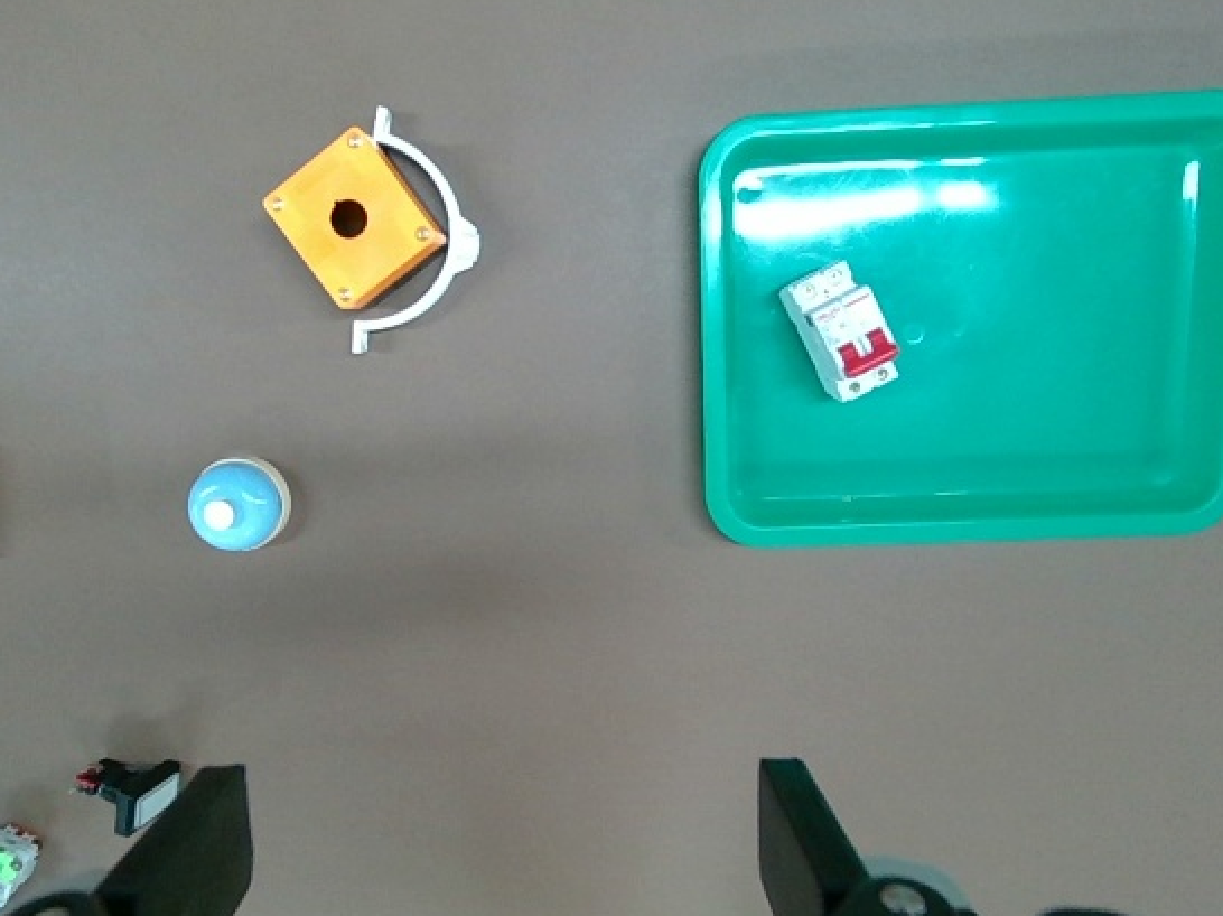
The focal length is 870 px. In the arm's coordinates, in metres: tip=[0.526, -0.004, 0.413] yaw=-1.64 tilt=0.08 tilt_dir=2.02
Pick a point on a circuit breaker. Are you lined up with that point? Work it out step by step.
Circuit breaker: at (838, 332)
Where the gripper would land: (583, 454)
Offset right in the picture ≈ 0.147 m
Offset up in the picture ≈ 0.079 m
Picture right, in the arm's axes = (cos(yaw), sin(yaw)) = (cos(-1.64), sin(-1.64)) = (-0.069, -0.998)
Picture up, in the arm's axes = (-sin(yaw), cos(yaw)) = (0.998, -0.069)
Move = offset right × picture right + offset up × picture up = 0.147 × (-0.069, -0.998) + 0.079 × (0.998, -0.069) = (0.069, -0.152) m
Goal = tip + move = (0.526, -0.004) + (0.069, -0.152) = (0.595, -0.156) m
Length of the move = √(0.069² + (-0.152)²) = 0.167 m
Lined up (within 0.02 m)? 0.167 ≥ 0.02, so no
